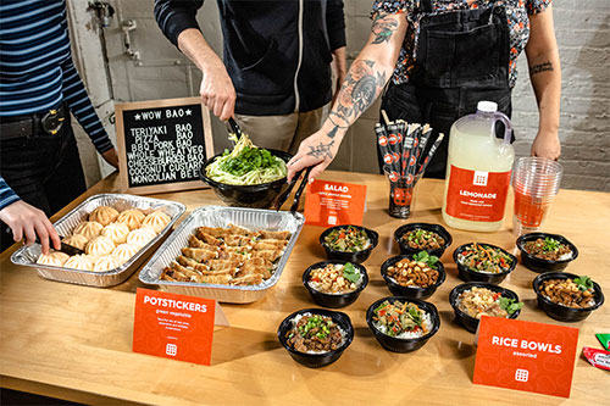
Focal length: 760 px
the plastic jug of lemonade at (x=478, y=171) estimated length: 0.29 m
estimated width of the plastic jug of lemonade at (x=478, y=171): 0.14 m
the cup of chopsticks at (x=404, y=160) size along longest axis: 0.23 m
which nearer the red sign card at (x=526, y=356) or the cup of chopsticks at (x=404, y=160): the red sign card
